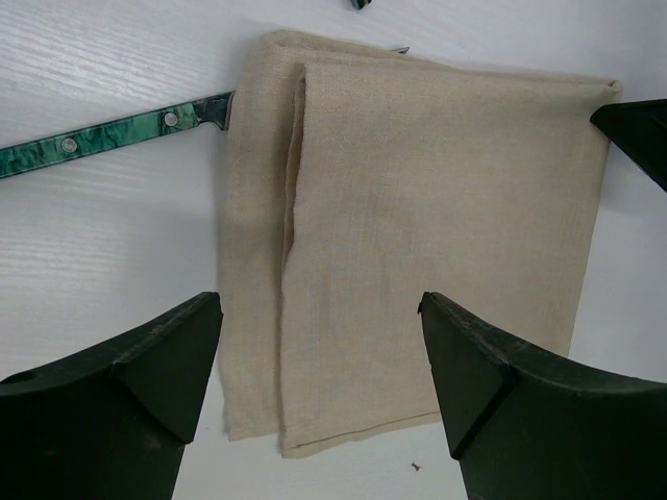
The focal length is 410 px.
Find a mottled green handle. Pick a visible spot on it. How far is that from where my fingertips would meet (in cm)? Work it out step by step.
Where the fingertips would meet: at (320, 300), depth ≈ 14.9 cm
Mottled green handle: at (26, 156), depth ≈ 18.4 cm
Forward = object depth - fingertip depth = 18.4 - 14.9 = 3.5 cm
Right of the fingertips ≈ -13.5 cm
Down from the fingertips ≈ -6.1 cm
Distance = sqrt(forward^2 + right^2 + down^2) = sqrt(3.5^2 + (-13.5)^2 + (-6.1)^2) = 15.2 cm
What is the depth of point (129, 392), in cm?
8.6
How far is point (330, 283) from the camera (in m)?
0.26
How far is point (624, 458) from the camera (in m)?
0.05
